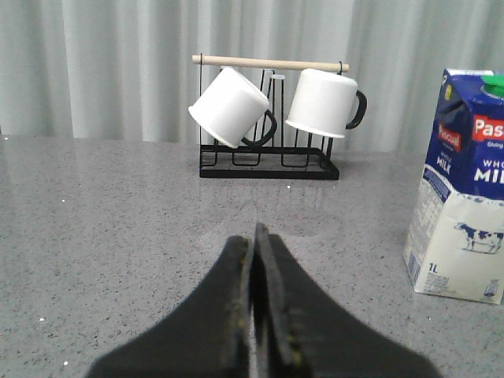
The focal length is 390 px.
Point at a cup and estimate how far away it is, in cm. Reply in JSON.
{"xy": [324, 96], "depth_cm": 55.3}
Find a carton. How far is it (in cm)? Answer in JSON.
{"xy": [453, 250], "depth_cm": 34.0}
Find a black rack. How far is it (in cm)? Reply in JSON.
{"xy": [291, 161], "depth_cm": 70.0}
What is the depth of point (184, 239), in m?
0.434
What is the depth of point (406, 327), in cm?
32.8
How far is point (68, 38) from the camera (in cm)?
68.4
